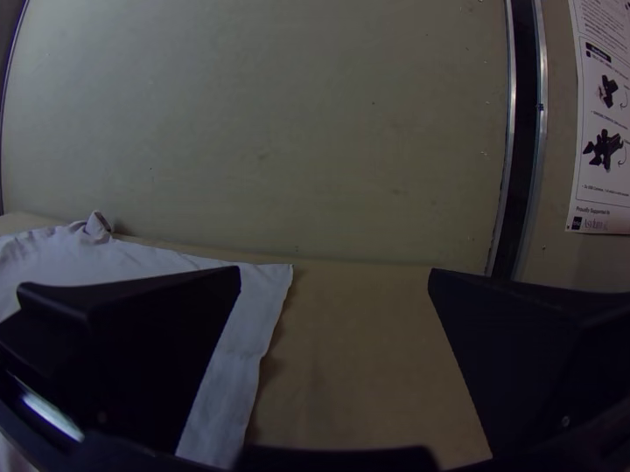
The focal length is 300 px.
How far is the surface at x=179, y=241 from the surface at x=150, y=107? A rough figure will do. About 295 mm.
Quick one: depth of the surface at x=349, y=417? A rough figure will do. About 220 mm.
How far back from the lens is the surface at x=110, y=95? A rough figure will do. About 520 mm.
